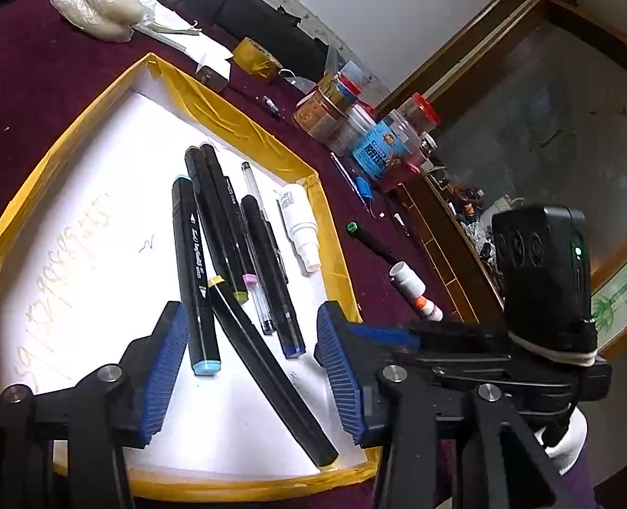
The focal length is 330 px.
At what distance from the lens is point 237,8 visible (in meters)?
1.190

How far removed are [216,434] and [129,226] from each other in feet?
0.419

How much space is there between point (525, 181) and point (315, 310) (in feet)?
4.873

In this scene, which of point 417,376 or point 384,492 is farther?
point 417,376

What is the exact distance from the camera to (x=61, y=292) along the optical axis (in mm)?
120

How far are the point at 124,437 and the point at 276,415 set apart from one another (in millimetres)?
139

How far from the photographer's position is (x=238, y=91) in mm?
468

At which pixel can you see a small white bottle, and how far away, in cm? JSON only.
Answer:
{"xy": [409, 277], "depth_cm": 49.3}

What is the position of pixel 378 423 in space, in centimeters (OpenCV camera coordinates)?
(1.8, 4.2, 7.5)

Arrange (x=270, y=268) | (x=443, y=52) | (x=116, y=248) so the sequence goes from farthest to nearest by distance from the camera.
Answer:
(x=443, y=52), (x=270, y=268), (x=116, y=248)

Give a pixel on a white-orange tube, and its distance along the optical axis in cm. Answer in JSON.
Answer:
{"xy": [428, 310], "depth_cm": 50.8}

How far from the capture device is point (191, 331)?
16.6cm

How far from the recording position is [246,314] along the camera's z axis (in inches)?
7.87

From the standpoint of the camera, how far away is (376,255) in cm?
51.2

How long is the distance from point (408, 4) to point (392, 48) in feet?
1.030

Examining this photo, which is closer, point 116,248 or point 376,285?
point 116,248

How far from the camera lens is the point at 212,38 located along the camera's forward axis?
56.7cm

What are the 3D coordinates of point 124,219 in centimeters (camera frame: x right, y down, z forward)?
(-11.1, -2.0, 17.4)

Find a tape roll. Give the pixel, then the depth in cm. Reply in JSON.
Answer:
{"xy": [255, 55], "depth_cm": 57.5}

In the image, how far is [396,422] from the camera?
0.228ft

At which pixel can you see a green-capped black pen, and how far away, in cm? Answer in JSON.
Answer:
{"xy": [371, 242], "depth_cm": 49.5}
